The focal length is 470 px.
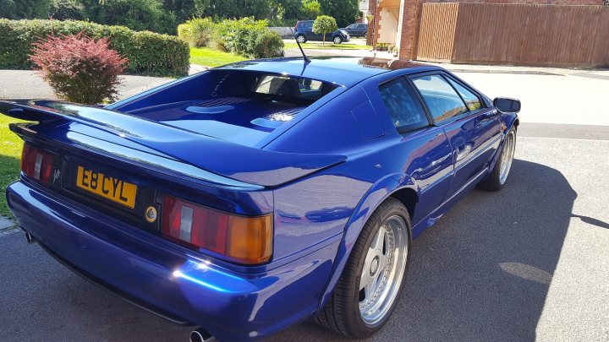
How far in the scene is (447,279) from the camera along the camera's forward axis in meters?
3.21

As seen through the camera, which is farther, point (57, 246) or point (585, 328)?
point (585, 328)

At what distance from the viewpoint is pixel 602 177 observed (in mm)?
5586

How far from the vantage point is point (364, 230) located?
233cm

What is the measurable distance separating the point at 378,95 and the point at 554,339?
5.57ft

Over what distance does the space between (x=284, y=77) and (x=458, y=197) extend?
5.83 ft

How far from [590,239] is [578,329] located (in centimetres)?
150

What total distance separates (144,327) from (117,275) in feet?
2.11

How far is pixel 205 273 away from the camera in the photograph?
182 cm

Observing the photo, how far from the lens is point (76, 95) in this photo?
6.83 meters

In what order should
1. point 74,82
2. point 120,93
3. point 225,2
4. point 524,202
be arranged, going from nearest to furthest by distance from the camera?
point 524,202, point 74,82, point 120,93, point 225,2

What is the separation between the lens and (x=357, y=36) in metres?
46.6

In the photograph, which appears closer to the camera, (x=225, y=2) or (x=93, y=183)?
(x=93, y=183)

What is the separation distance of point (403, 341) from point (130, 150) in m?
1.72

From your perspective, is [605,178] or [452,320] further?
[605,178]

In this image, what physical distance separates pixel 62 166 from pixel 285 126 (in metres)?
1.13

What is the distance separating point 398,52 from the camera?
868 inches

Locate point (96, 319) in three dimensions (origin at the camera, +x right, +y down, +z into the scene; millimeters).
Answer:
(-1159, 827, 2592)

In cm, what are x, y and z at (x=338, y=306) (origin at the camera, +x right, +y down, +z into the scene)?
(17, 67, 231)

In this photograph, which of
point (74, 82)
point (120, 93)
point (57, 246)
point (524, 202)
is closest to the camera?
point (57, 246)

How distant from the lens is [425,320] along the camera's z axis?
8.95ft

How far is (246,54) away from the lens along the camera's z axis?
1912cm

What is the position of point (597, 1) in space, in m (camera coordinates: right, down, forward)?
(13.40, -7.78, 21.33)
